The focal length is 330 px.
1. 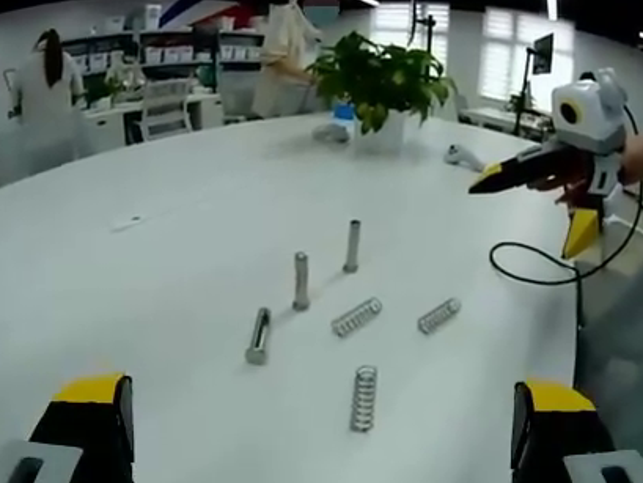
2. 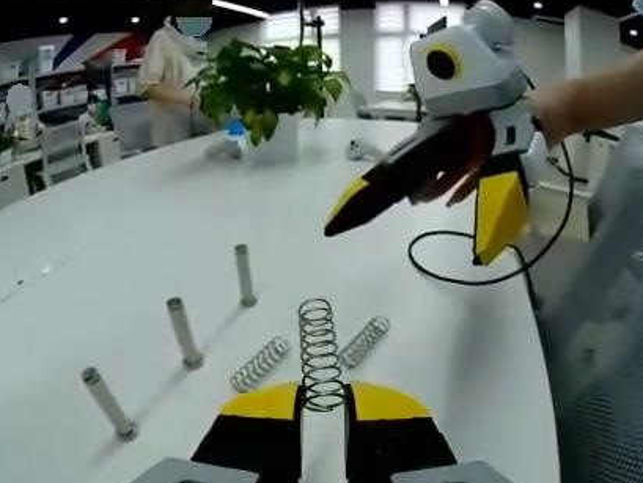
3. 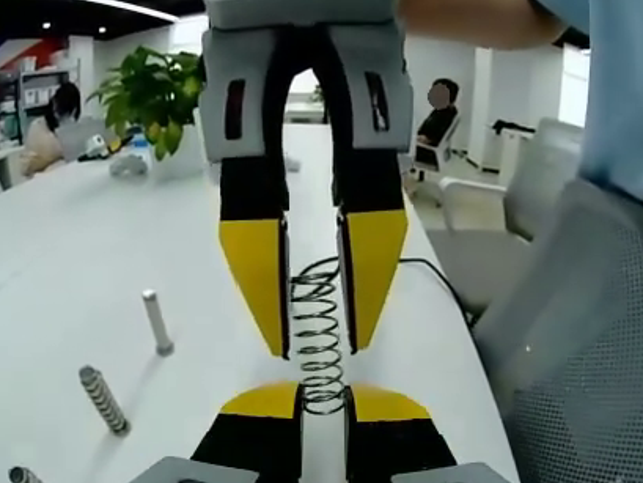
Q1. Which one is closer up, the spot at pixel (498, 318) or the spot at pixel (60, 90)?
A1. spot at pixel (498, 318)

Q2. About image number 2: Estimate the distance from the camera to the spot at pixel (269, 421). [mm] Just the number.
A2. 79

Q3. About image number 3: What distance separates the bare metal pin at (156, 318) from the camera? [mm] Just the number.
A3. 231

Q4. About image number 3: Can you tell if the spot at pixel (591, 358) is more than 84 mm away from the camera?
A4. Yes.

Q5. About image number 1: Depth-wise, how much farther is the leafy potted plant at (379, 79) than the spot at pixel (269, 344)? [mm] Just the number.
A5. 480

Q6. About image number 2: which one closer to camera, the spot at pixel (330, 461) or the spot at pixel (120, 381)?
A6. spot at pixel (330, 461)

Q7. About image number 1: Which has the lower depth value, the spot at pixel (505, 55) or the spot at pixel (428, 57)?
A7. spot at pixel (428, 57)

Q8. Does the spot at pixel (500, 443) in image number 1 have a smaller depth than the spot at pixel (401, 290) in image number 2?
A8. Yes.

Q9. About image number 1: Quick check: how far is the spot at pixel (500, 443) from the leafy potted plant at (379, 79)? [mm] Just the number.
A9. 790

